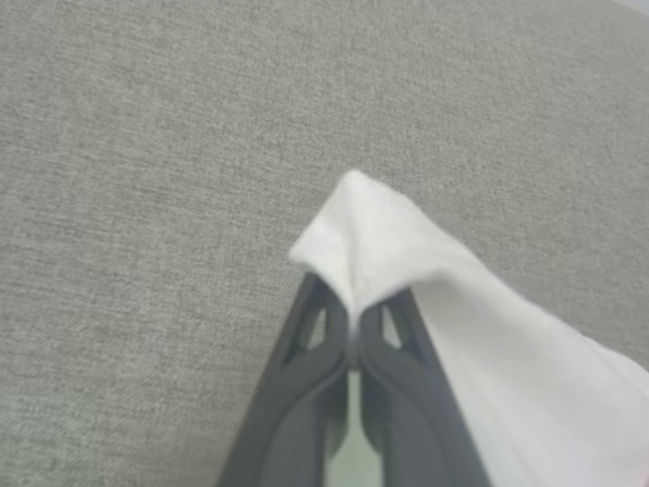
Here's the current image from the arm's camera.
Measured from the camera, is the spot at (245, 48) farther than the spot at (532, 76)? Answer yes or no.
no
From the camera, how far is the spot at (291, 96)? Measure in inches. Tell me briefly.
9.5 inches or so.
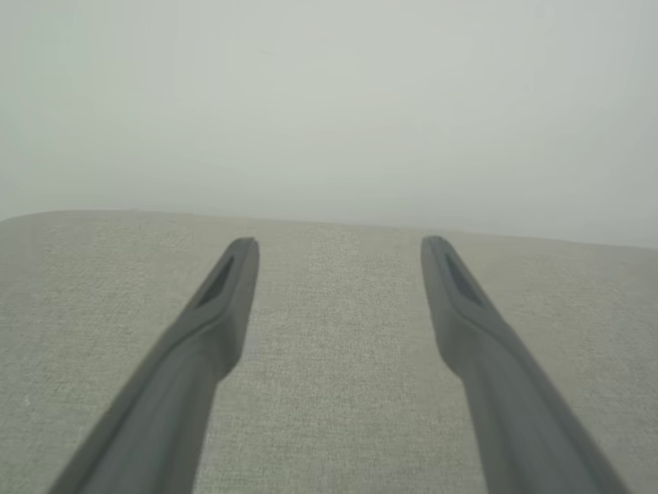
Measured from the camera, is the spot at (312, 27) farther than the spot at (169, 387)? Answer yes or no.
yes
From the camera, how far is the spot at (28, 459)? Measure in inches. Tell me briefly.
8.8 inches or so.
